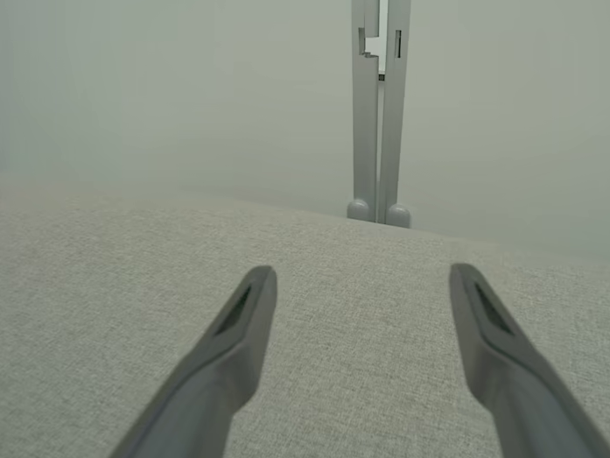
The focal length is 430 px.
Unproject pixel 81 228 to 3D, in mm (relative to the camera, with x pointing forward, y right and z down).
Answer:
(402, -197, 0)

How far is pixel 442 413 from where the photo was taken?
0.21m

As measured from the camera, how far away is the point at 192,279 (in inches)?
12.48

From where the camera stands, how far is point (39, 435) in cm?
21.4

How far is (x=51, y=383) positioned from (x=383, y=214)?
57.0cm

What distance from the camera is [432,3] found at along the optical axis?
21.85 inches

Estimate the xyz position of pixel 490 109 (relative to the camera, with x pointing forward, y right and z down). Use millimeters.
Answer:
(581, 256, -166)

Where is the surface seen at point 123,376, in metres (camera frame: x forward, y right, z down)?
(0.242, -0.098, 0.080)

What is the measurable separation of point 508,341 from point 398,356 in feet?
0.55

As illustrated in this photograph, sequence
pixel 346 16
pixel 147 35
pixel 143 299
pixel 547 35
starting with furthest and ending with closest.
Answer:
pixel 147 35, pixel 346 16, pixel 547 35, pixel 143 299

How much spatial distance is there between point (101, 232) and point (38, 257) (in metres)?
0.05

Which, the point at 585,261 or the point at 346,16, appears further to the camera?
the point at 346,16

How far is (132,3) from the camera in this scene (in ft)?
2.42

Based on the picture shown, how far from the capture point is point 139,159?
89.1 centimetres

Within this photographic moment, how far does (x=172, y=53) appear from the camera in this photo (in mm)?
751

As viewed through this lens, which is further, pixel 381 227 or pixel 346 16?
pixel 346 16

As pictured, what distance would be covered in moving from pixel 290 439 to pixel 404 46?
1.794 ft

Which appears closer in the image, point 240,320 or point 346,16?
point 240,320

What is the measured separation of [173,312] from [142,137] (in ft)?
2.16

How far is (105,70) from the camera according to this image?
32.43 inches

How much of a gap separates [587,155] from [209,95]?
1.950 feet

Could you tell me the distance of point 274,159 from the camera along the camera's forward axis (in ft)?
2.52

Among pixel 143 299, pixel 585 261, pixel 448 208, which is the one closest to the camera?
pixel 143 299
